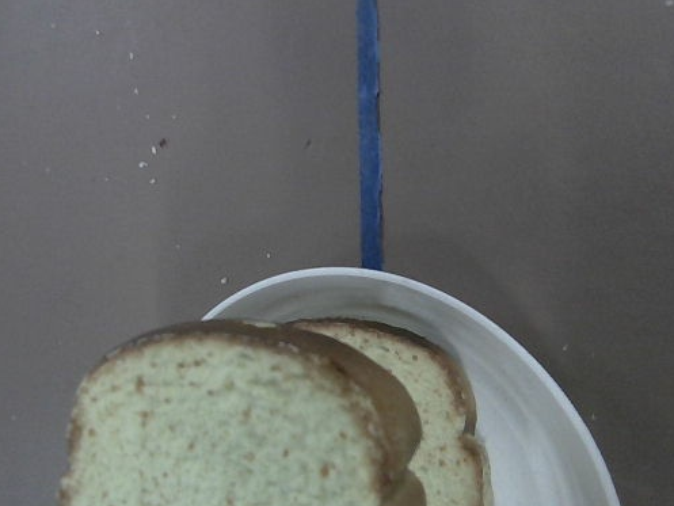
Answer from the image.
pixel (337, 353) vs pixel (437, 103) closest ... Pixel (337, 353)
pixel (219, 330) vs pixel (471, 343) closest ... Pixel (219, 330)
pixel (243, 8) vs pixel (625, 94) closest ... Pixel (625, 94)
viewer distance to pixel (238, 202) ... 292 mm
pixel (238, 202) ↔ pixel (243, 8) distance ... 92 mm
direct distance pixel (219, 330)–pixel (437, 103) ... 149 mm
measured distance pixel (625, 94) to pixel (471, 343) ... 104 mm
